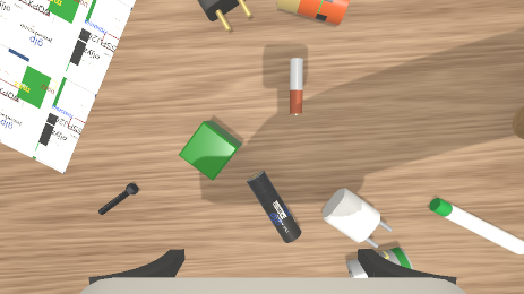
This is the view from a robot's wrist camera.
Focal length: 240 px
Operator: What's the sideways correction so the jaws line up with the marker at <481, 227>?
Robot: 18.5 centimetres to the right.
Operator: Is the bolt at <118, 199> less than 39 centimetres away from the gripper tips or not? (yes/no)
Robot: Yes.
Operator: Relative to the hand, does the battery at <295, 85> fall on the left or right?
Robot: Right.
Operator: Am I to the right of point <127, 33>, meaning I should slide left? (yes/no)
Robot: Yes.
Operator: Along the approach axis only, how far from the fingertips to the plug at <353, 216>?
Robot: 7.0 centimetres.
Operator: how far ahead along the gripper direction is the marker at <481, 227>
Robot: 8.2 centimetres.
